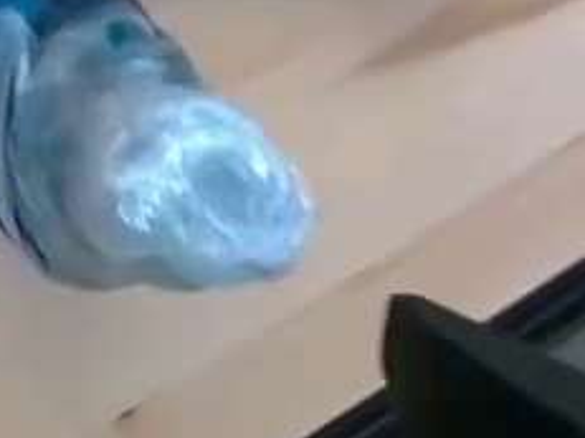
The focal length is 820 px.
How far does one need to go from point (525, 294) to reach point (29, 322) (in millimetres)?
209

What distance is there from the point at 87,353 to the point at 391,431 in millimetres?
141

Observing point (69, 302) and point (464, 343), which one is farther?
point (69, 302)

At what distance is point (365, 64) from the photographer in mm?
310

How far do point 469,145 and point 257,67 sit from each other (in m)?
0.10

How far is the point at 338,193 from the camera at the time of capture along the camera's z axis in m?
0.32

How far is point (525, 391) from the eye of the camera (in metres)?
0.09

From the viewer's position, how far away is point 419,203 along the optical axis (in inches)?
13.22

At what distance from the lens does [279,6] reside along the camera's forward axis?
0.944 feet

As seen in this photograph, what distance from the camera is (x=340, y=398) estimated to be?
341mm

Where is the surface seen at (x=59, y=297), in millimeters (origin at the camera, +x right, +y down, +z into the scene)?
(-80, 27, 274)

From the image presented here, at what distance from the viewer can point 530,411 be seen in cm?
8.4

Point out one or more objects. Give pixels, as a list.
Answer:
- soap bottle (115, 135)

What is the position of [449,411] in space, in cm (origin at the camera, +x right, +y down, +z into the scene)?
(1.6, 2.1, 9.7)

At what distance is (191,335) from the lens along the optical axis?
302 mm

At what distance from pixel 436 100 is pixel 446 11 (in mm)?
33

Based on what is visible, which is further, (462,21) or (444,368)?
(462,21)
